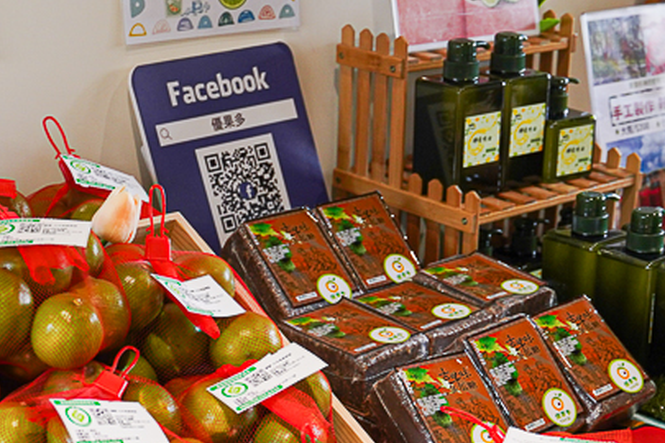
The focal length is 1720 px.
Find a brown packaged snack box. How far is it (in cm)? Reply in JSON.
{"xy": [355, 347], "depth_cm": 140.1}
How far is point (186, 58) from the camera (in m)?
1.542
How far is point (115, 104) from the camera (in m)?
1.521
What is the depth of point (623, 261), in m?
1.554
